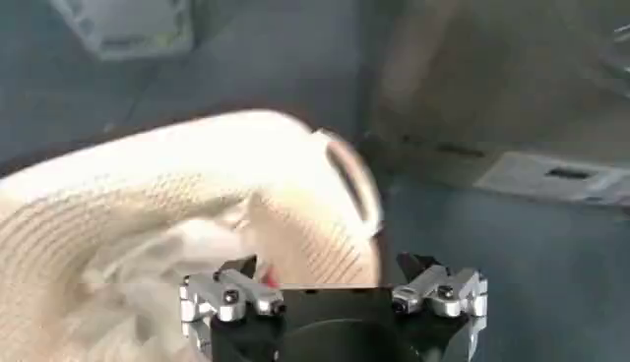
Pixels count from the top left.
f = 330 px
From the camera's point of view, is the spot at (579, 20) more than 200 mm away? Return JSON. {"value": true}
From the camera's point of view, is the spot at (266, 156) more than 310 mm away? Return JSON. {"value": true}
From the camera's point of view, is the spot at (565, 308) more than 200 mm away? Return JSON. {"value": true}
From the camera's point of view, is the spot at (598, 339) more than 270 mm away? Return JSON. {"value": true}
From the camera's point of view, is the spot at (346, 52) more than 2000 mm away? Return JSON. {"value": false}
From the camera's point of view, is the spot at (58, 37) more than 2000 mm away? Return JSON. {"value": false}
